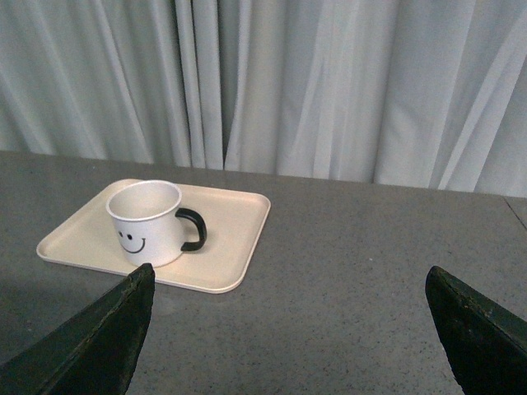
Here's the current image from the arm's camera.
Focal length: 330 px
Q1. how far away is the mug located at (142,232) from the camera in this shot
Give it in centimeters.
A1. 40.2

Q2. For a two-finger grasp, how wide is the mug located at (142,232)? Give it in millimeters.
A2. 98

